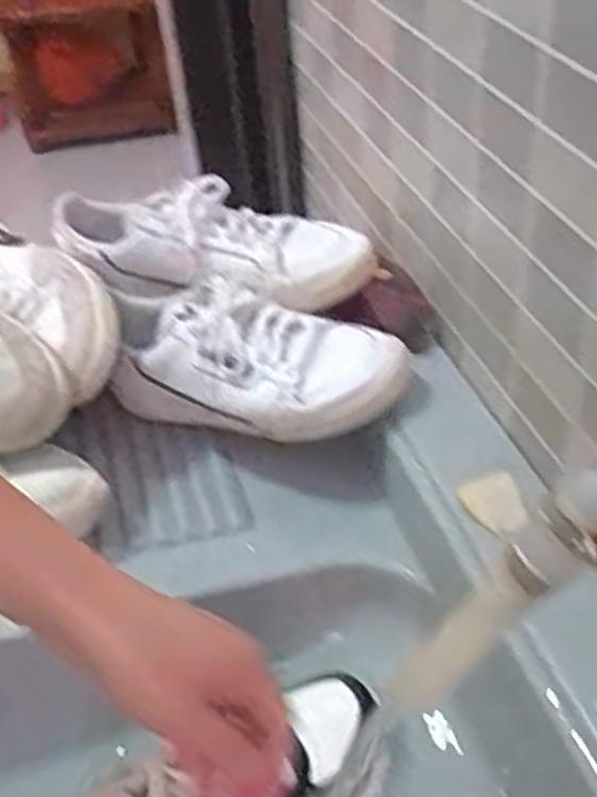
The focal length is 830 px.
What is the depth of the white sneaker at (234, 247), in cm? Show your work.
Edges: (52, 224), (377, 255)
True span across the line of sight ≈ 27.8 cm
Apparent span = sqrt((377 - 52)^2 + (255 - 224)^2) = 326 px
Distance from the camera = focal length * true span / apparent span = 830 * 27.8 / 326 = 70.8 cm
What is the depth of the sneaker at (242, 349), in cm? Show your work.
Edges: (122, 330), (410, 378)
True span across the line of sight ≈ 22.5 cm
Apparent span = sqrt((410 - 122)^2 + (378 - 330)^2) = 292 px
Distance from the camera = focal length * true span / apparent span = 830 * 22.5 / 292 = 64.0 cm
